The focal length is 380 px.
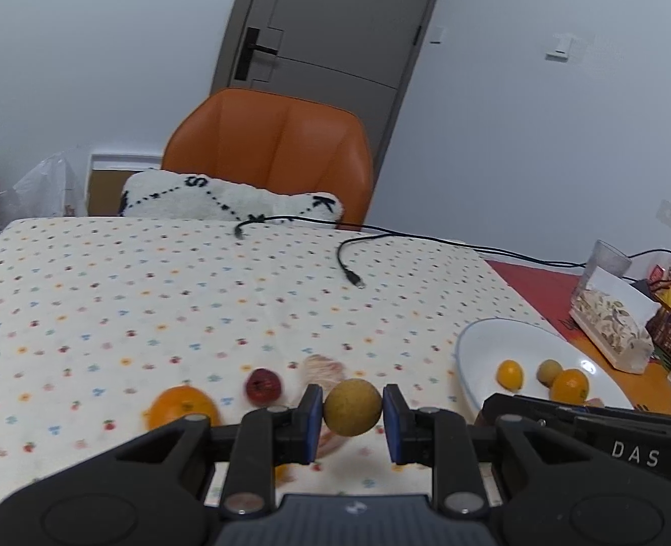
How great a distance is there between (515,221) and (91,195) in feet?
5.29

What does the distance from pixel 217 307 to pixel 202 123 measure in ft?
2.03

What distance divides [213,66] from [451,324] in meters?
1.49

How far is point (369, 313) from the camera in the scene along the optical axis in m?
0.37

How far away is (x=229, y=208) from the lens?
744mm

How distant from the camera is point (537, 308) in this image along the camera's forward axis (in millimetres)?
509

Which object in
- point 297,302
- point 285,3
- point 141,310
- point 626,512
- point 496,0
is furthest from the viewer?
point 285,3

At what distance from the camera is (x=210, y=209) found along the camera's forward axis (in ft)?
2.37

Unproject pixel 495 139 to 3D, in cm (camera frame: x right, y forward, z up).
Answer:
(55.2, 117.8, 48.0)

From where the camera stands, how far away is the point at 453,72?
137.1cm

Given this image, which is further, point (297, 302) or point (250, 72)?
point (250, 72)

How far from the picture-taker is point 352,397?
0.441 ft

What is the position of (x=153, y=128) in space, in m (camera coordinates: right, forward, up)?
(-0.780, 1.396, 0.629)

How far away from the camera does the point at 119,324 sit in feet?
0.85

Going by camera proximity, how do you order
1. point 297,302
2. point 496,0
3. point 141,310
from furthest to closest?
1. point 496,0
2. point 297,302
3. point 141,310

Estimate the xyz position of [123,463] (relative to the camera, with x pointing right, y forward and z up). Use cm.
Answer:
(-4.6, 6.3, -3.9)

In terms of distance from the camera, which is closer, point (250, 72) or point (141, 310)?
point (141, 310)

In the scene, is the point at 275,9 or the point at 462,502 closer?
the point at 462,502

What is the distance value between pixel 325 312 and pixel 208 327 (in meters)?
0.11

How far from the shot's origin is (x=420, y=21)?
1.50m

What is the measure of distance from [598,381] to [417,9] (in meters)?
1.82

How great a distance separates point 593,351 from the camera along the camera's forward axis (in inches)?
17.26

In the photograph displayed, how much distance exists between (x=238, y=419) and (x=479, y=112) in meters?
1.37
